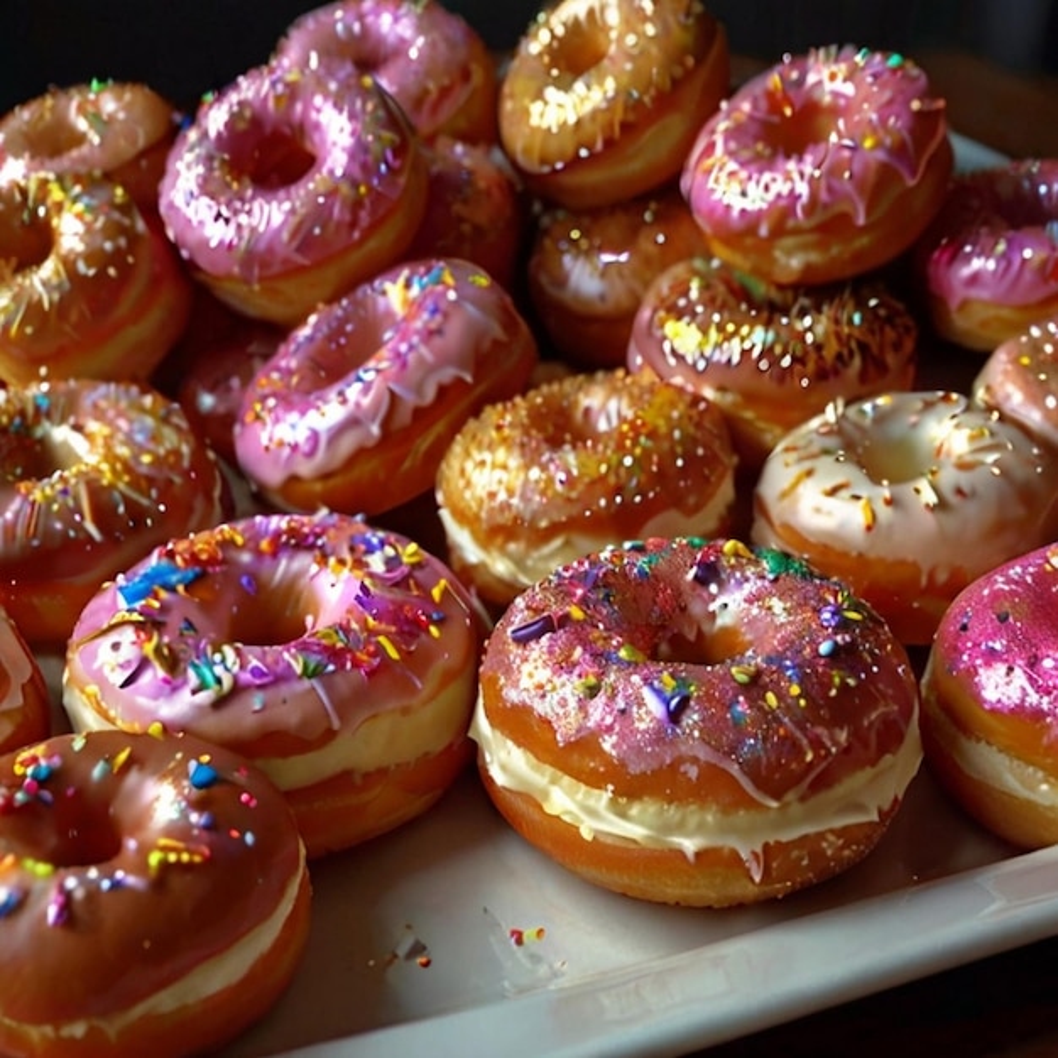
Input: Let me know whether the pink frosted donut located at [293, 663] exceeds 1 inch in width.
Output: yes
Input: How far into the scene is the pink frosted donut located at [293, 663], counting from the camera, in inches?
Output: 16.3 inches
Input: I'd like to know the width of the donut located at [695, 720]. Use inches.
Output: 3.5 inches
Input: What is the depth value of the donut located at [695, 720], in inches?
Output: 15.2 inches
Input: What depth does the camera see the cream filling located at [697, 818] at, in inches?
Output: 15.1 inches
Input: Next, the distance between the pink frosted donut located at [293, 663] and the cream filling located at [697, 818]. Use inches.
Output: 3.6 inches
